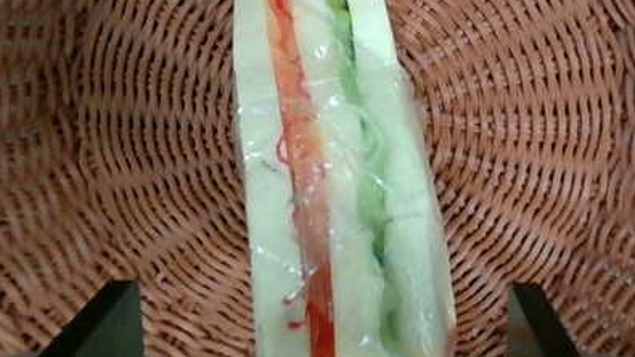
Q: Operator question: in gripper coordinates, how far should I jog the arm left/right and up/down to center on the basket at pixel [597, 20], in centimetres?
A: right 9.6 cm, then up 6.7 cm
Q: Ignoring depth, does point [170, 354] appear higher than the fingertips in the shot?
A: no
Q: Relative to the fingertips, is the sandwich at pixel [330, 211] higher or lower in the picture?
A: higher
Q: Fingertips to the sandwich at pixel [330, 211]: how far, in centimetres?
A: 2.3 cm
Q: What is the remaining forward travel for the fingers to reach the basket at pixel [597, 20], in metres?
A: 0.083 m
